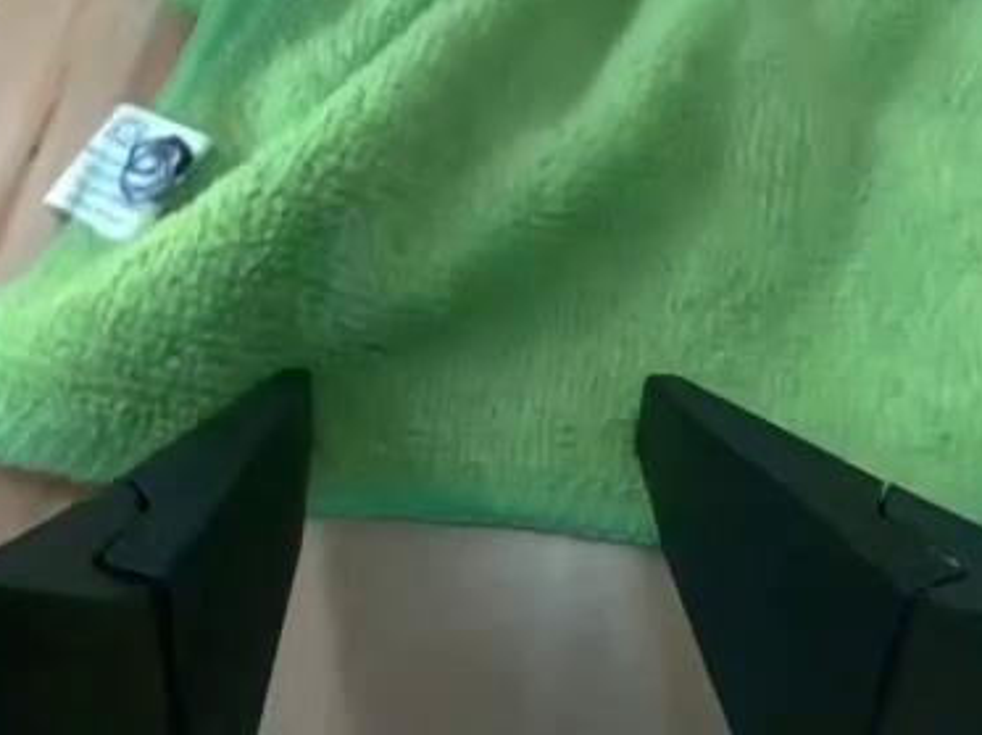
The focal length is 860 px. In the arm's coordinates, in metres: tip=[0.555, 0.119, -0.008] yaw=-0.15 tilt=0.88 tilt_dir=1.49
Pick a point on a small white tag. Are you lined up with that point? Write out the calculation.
Small white tag: pixel (140, 154)
Spot straight below the gripper: (493, 432)
Offset right in the picture ≈ -0.048 m
Offset up in the picture ≈ 0.034 m
Picture right, in the arm's axes = (cos(yaw), sin(yaw)) = (cos(-0.15), sin(-0.15)) = (0.989, -0.149)
Picture up, in the arm's axes = (-sin(yaw), cos(yaw)) = (0.149, 0.989)
Move = offset right × picture right + offset up × picture up = -0.048 × (0.989, -0.149) + 0.034 × (0.149, 0.989) = (-0.042, 0.041) m
Target = tip + move = (0.555, 0.119) + (-0.042, 0.041) = (0.513, 0.160) m
Distance to move = √((-0.042)² + 0.041²) = 0.059 m
Lined up (within 0.02 m)? 0.059 ≥ 0.02, so no
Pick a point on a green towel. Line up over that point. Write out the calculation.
Green towel: pixel (714, 85)
Spot straight below the gripper: (493, 432)
Offset right in the picture ≈ 0.033 m
Offset up in the picture ≈ 0.048 m
Picture right, in the arm's axes = (cos(yaw), sin(yaw)) = (cos(-0.15), sin(-0.15)) = (0.989, -0.149)
Picture up, in the arm's axes = (-sin(yaw), cos(yaw)) = (0.149, 0.989)
Move = offset right × picture right + offset up × picture up = 0.033 × (0.989, -0.149) + 0.048 × (0.149, 0.989) = (0.040, 0.043) m
Target = tip + move = (0.555, 0.119) + (0.040, 0.043) = (0.595, 0.162) m
Distance to move = √(0.040² + 0.043²) = 0.059 m
Lined up before the move (within 0.02 m)? 0.059 ≥ 0.02, so no
